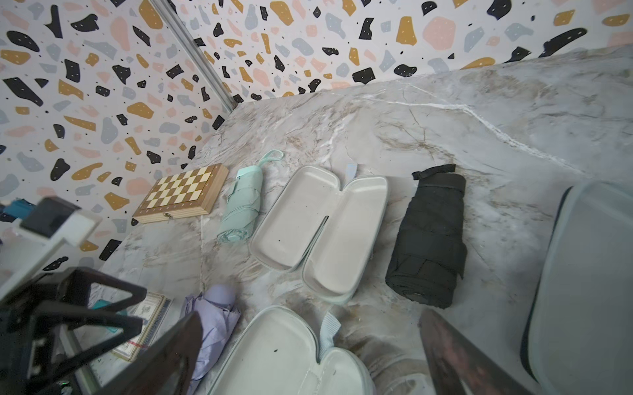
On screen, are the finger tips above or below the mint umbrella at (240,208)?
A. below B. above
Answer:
A. below
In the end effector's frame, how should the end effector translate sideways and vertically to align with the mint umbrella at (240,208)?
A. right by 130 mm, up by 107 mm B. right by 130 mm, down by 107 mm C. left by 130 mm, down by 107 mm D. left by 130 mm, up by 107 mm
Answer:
C. left by 130 mm, down by 107 mm
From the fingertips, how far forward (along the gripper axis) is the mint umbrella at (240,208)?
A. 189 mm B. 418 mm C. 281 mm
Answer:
C. 281 mm
